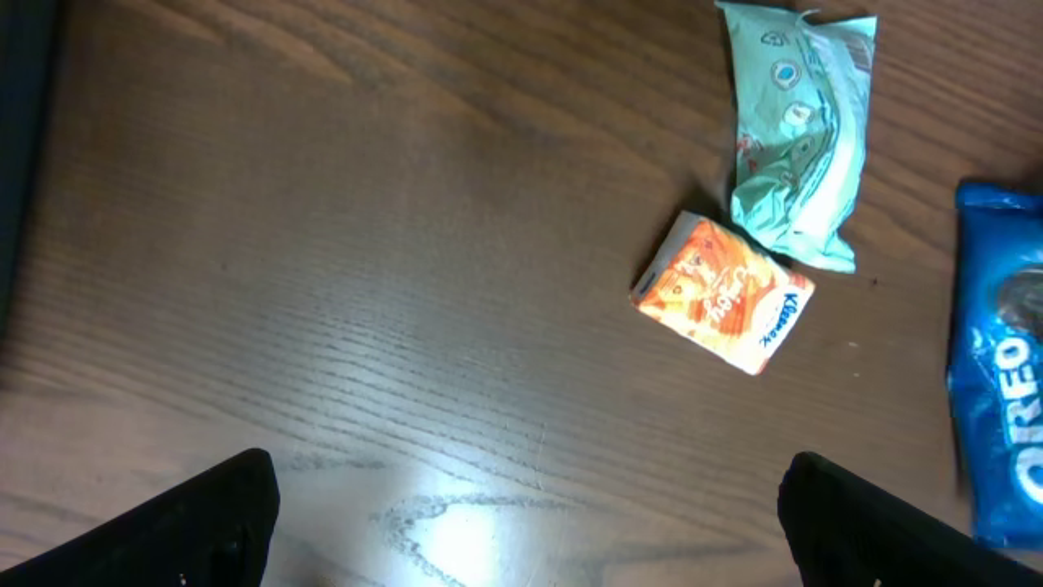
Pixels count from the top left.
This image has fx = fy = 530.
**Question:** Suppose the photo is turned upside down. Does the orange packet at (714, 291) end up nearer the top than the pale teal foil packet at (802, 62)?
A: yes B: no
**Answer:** A

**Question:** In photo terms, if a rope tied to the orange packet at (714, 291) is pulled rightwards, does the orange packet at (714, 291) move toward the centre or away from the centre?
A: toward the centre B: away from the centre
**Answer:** B

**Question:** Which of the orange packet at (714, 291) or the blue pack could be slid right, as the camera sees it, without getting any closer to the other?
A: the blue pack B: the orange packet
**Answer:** A

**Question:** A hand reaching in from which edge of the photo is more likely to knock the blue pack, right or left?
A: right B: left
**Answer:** A

